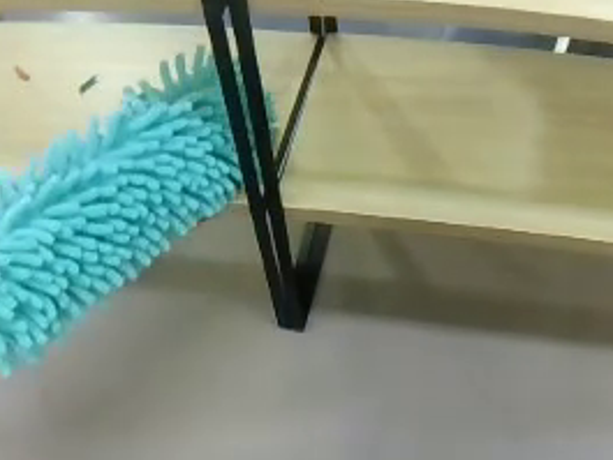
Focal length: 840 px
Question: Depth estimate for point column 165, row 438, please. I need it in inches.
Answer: 26.0 inches

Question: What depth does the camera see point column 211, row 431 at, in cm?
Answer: 65.9 centimeters

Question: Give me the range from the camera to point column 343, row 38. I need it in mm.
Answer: 699 millimeters

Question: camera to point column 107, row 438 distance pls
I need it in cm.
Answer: 66.4 centimeters

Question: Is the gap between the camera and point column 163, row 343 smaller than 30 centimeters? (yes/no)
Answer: no

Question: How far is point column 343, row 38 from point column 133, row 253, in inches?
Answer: 11.3 inches

